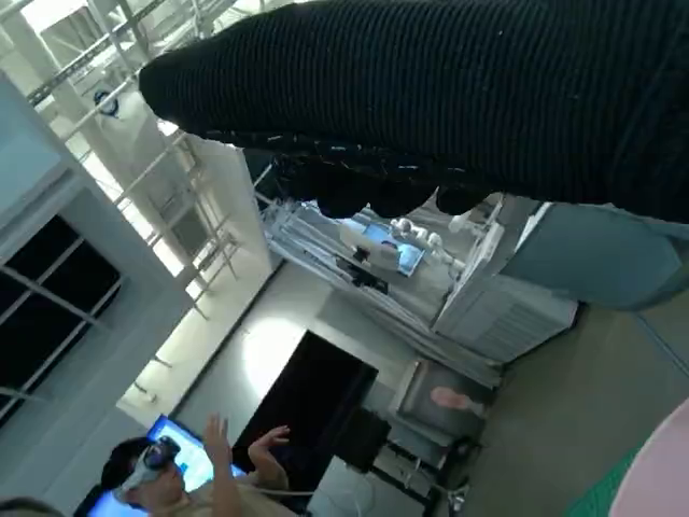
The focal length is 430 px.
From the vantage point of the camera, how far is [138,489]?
4.030 feet

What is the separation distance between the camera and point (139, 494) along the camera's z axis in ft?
4.020

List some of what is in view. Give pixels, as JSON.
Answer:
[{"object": "person", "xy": [165, 471]}]
